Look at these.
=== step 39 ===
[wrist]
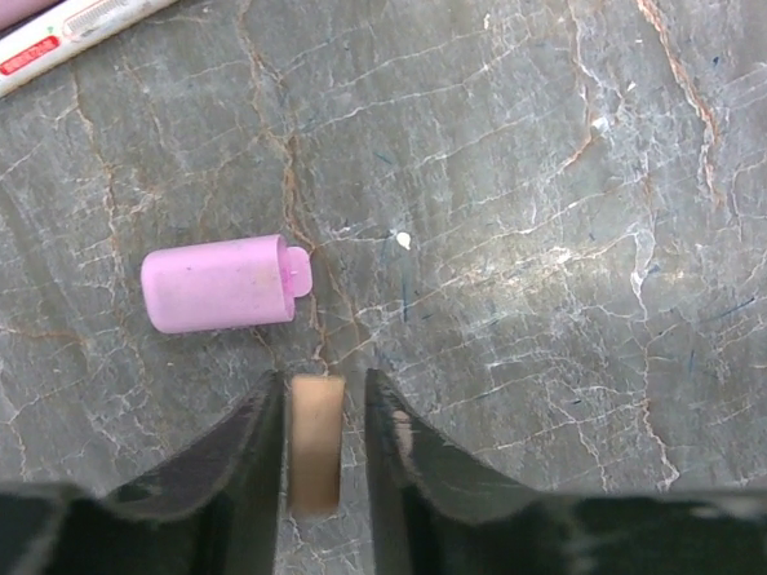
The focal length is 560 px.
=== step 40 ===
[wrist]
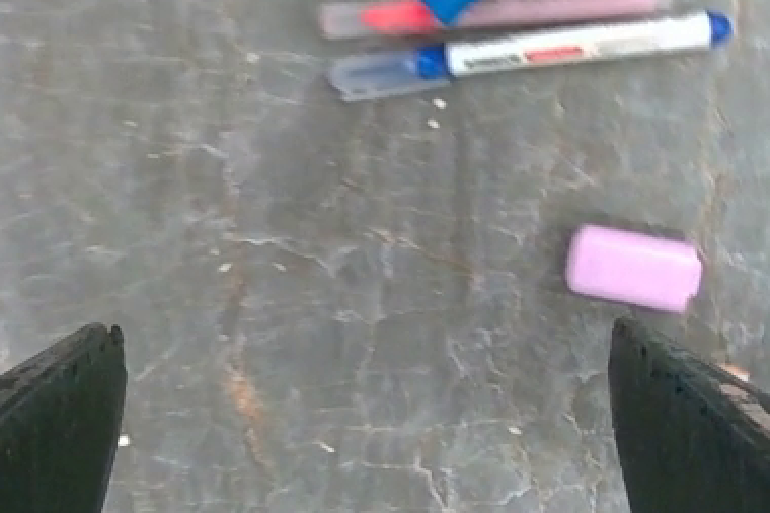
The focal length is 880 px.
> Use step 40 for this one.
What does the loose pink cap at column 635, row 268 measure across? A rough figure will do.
1 inch.
